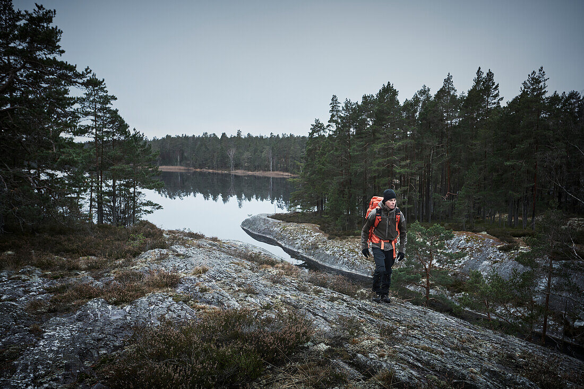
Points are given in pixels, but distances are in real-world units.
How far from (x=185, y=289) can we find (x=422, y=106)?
1308 inches

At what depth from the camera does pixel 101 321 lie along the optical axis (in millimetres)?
4672

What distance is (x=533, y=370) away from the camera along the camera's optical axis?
4.52m

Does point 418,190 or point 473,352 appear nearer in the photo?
point 473,352

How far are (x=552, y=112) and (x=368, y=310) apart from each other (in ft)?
86.1

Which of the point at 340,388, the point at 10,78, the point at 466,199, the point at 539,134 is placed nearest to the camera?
the point at 340,388

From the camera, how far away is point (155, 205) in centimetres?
2745

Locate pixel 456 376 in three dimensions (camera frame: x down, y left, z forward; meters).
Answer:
(2.96, -2.67, 3.94)

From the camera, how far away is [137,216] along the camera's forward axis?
27.9 meters

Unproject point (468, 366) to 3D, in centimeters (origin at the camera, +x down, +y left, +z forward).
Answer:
(316, -324, 446)

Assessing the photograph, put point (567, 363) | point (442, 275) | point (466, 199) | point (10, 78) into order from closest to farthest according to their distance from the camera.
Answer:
point (567, 363) → point (10, 78) → point (442, 275) → point (466, 199)

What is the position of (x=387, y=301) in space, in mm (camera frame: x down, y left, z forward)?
(3650, -3261, 8266)

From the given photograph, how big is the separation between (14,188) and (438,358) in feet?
47.9

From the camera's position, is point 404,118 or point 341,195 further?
point 341,195

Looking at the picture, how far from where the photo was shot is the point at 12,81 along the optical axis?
30.7 ft

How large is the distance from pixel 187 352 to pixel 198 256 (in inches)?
284

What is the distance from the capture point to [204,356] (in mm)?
3328

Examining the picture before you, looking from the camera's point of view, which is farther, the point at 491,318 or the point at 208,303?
the point at 491,318

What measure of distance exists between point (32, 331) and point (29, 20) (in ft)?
39.7

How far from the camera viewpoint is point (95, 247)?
10023mm

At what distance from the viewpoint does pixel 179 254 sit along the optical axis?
9.95m

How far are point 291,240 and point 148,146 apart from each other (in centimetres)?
2093

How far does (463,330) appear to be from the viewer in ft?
23.3
